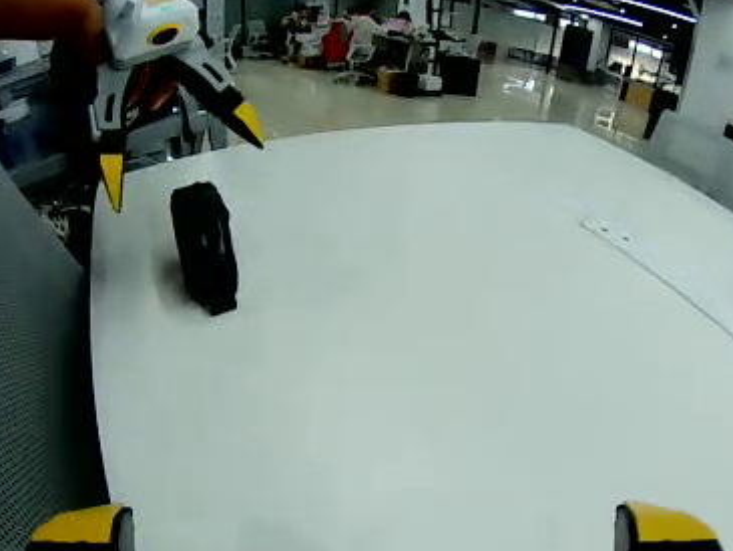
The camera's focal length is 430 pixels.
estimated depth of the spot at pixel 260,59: 5979 millimetres
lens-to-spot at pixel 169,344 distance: 302 millimetres
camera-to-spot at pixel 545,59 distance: 5506 millimetres
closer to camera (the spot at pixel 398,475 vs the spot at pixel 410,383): the spot at pixel 398,475
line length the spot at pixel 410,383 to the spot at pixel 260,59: 6908 millimetres
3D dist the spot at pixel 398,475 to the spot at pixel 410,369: 88 millimetres
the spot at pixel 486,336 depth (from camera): 333 millimetres
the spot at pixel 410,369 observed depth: 301 millimetres
